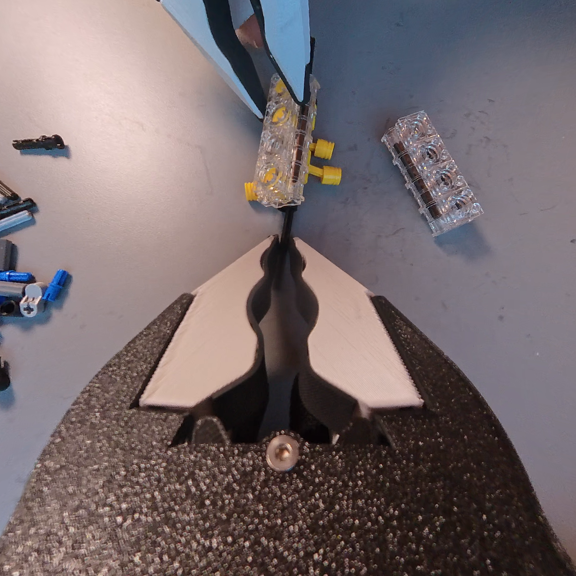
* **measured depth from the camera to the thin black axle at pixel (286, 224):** 150 mm
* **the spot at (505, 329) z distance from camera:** 154 mm
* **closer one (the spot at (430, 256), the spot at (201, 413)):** the spot at (201, 413)
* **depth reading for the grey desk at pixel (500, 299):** 156 mm
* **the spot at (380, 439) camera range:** 63 mm
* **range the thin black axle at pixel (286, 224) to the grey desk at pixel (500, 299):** 123 mm
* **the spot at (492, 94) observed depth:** 176 mm
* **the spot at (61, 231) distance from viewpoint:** 147 mm
